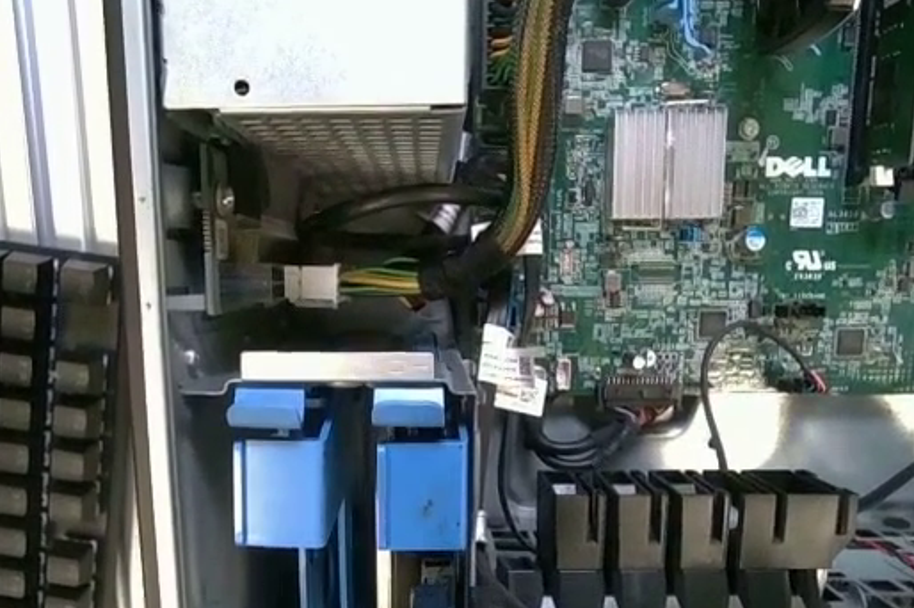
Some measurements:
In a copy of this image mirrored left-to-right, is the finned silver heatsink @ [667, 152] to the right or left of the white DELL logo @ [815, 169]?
right
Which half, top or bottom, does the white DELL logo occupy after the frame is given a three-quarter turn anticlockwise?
bottom
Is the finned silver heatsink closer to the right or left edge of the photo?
right
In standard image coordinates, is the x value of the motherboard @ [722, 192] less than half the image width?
no
